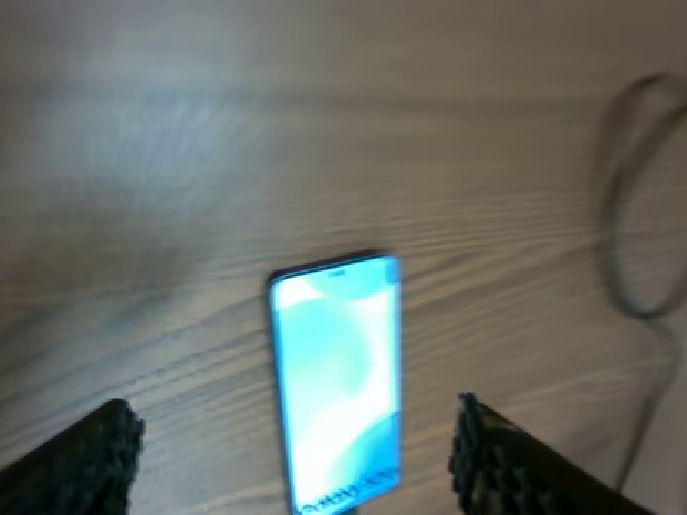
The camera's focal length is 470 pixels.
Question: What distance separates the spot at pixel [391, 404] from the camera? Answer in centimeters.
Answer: 28.2 cm or so.

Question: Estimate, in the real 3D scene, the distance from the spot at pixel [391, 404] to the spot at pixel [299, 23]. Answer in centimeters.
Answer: Estimated: 21.3 cm.

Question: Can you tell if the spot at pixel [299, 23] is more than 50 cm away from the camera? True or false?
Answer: false

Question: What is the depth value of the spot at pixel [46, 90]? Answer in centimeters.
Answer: 16.5 cm, roughly.

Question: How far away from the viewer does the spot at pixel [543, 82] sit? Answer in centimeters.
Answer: 30.2 cm from the camera.

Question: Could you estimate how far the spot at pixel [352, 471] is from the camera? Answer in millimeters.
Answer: The spot at pixel [352, 471] sits about 279 mm away.

